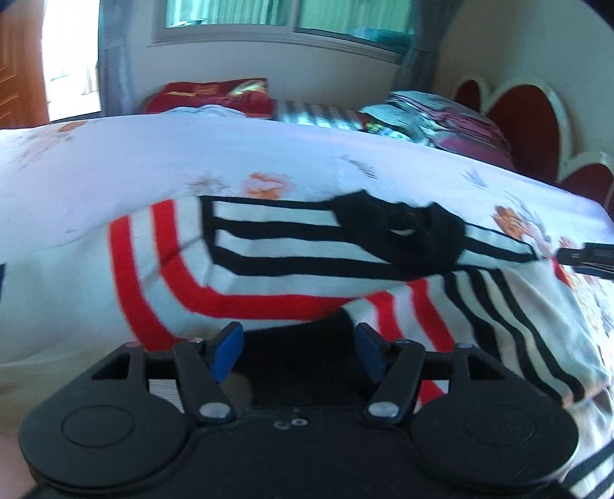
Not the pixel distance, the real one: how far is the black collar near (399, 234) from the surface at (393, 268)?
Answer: 4.6 cm
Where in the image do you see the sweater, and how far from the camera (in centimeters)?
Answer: (269, 268), 20.5 cm
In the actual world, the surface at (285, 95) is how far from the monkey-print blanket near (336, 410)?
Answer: I can't see the monkey-print blanket here.
